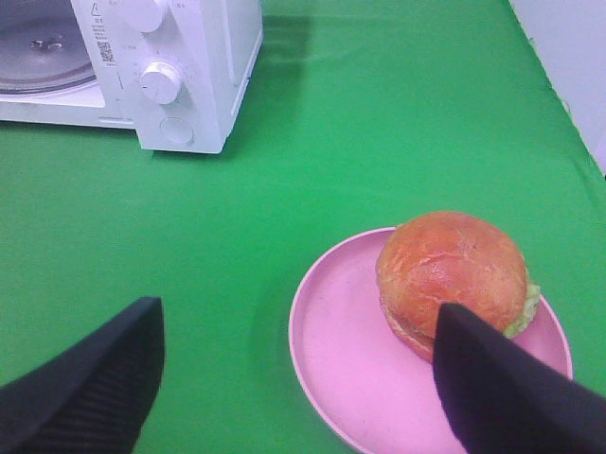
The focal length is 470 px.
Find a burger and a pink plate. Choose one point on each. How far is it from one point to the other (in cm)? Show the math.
Burger: at (454, 274), depth ≈ 32.0 cm
Pink plate: at (341, 351), depth ≈ 38.3 cm
Offset across the image ≈ 10.0 cm
Depth offset = 38.3 - 32.0 = 6.3 cm
Straight-line distance = √(offset across the image² + depth offset²) = √(10.0² + 6.3²) = 11.8 cm
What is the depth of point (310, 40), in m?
0.749
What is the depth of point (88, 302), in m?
0.421
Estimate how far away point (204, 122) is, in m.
0.506
